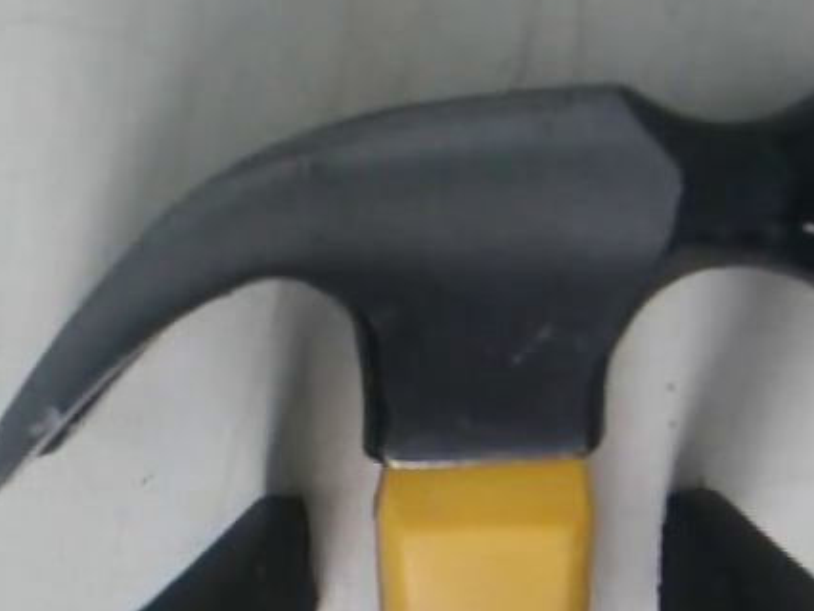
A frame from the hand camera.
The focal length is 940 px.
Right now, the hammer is 5.1 centimeters from the gripper tips.
